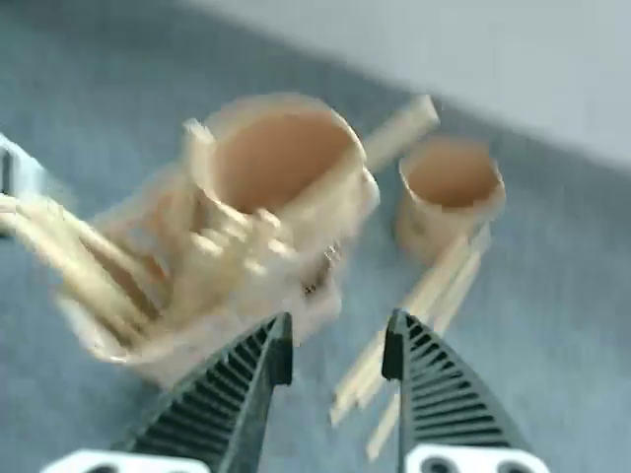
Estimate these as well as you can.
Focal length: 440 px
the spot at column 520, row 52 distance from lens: 45 cm
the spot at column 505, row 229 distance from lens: 40 cm
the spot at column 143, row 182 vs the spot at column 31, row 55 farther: the spot at column 31, row 55
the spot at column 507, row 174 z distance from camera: 44 cm
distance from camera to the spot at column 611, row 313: 37 cm
